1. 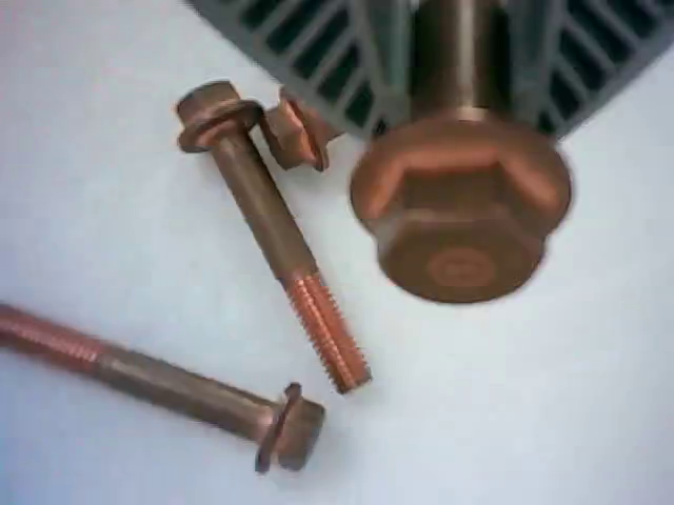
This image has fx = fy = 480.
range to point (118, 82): 225 mm
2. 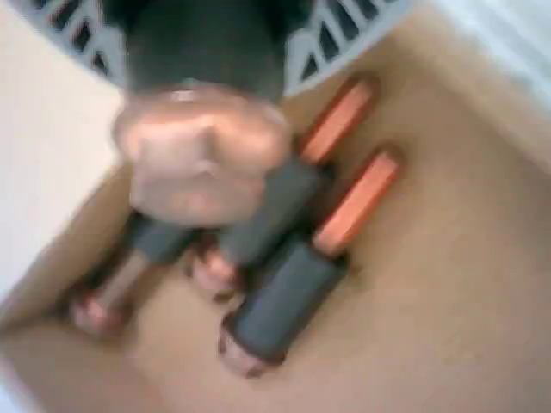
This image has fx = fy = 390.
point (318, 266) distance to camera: 162 mm
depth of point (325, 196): 176 mm
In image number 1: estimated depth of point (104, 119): 229 mm
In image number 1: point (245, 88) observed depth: 223 mm
